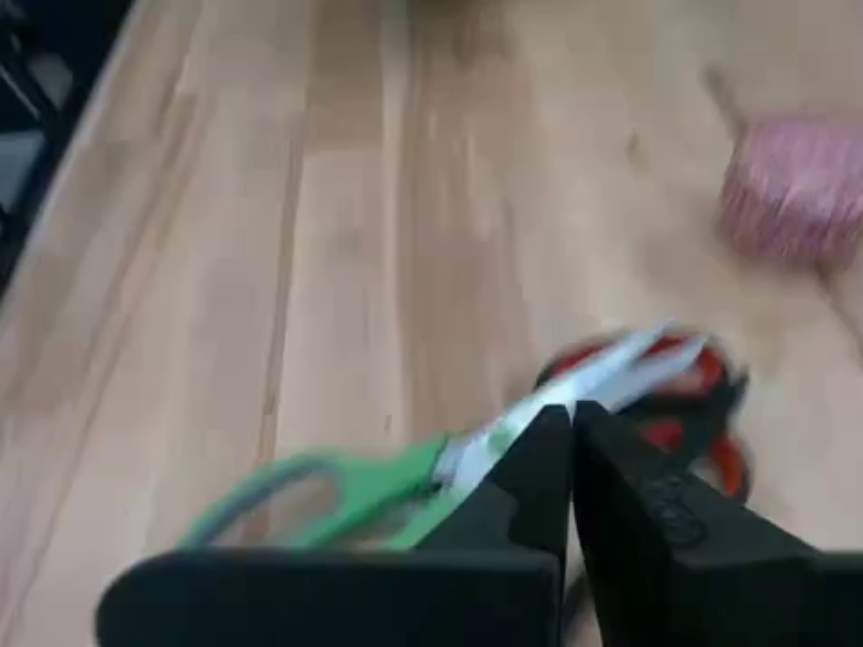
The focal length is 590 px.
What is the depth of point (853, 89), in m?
0.309
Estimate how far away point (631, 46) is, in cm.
34.8
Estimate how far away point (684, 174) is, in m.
0.285
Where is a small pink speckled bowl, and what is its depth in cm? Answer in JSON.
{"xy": [811, 187], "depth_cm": 21.9}
